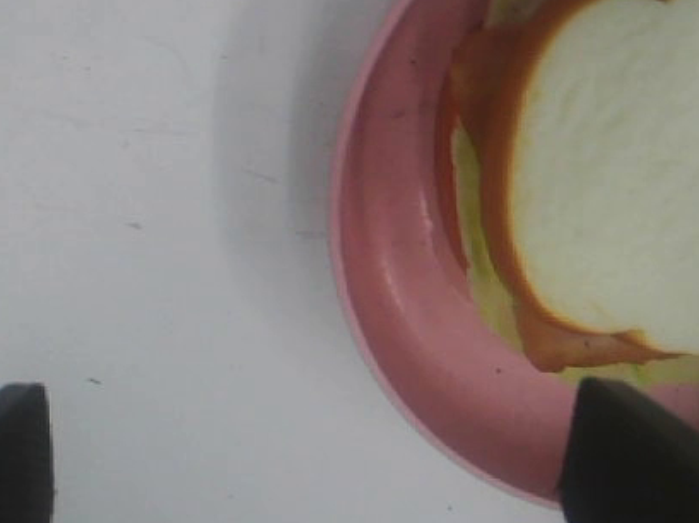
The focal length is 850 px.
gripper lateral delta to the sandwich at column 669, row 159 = 3.8 inches right.
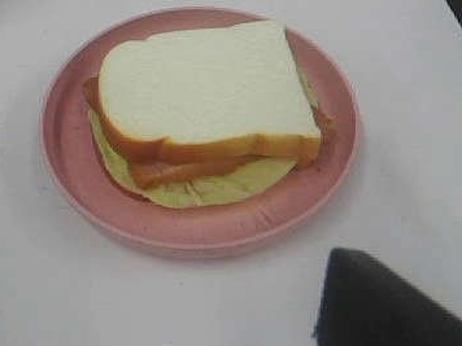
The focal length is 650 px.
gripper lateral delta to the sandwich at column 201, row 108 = 1.7 inches right.
